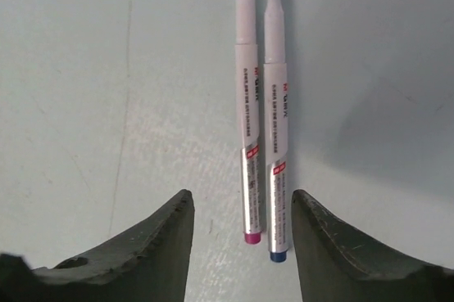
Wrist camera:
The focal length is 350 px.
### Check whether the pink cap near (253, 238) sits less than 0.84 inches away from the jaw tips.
no

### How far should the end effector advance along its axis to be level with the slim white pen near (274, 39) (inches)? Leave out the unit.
2.0

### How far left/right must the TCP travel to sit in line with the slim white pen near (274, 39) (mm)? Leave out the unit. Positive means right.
14

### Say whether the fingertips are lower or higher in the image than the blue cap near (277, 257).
higher

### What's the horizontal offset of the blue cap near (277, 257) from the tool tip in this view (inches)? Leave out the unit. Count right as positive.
0.7

